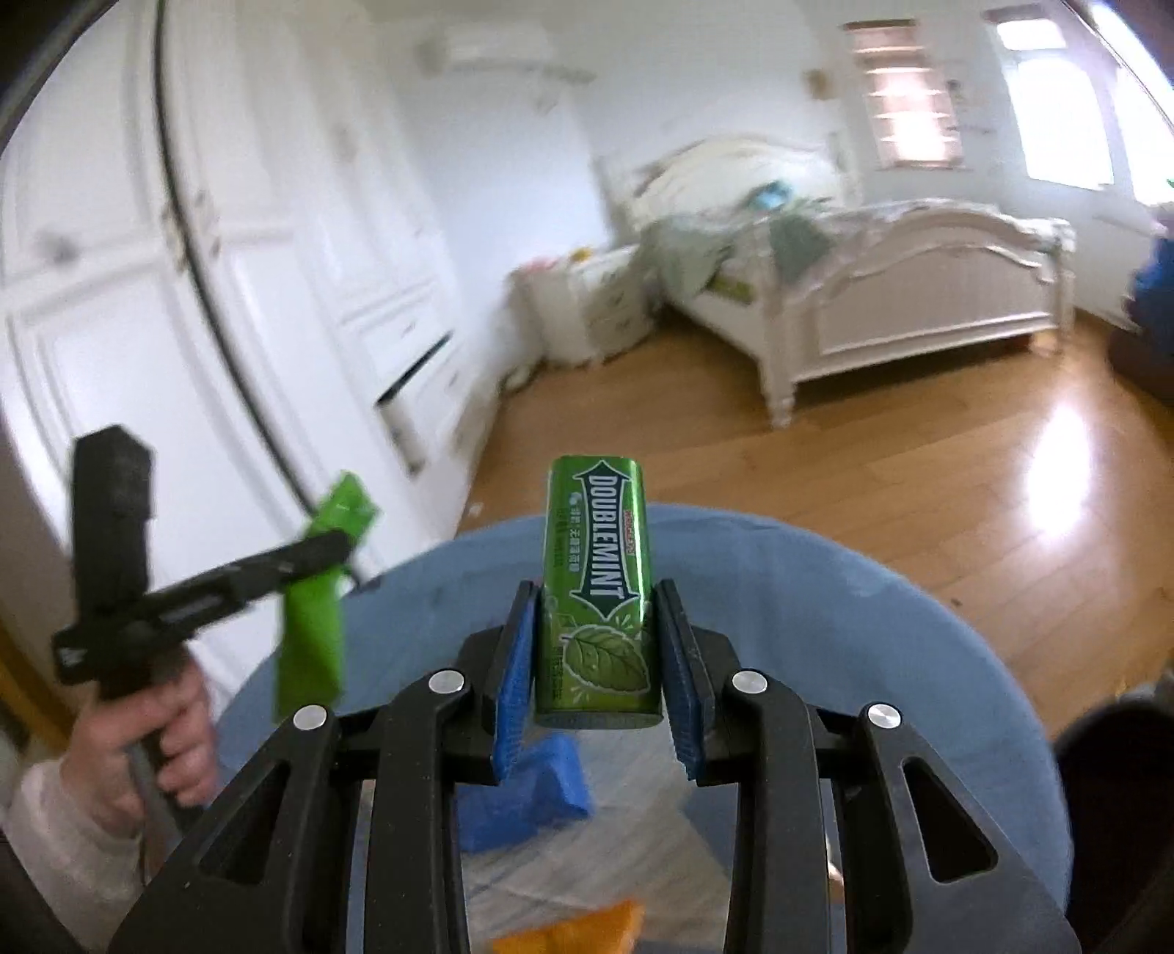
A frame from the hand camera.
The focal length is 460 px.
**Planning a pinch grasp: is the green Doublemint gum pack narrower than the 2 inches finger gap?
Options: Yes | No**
Yes

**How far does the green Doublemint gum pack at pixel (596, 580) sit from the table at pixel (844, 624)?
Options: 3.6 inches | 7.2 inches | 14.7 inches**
7.2 inches

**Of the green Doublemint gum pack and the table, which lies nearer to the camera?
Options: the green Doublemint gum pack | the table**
the green Doublemint gum pack

